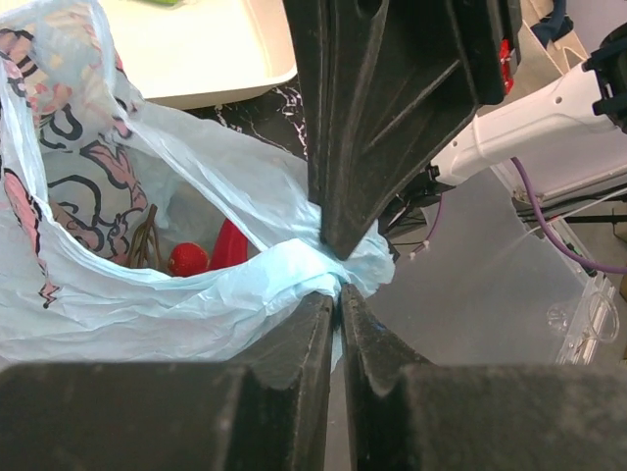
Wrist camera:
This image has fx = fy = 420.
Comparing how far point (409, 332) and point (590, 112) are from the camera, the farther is point (409, 332).
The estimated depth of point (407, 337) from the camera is 62.3cm.
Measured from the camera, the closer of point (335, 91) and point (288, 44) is point (335, 91).
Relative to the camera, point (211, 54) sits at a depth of 58.9cm.
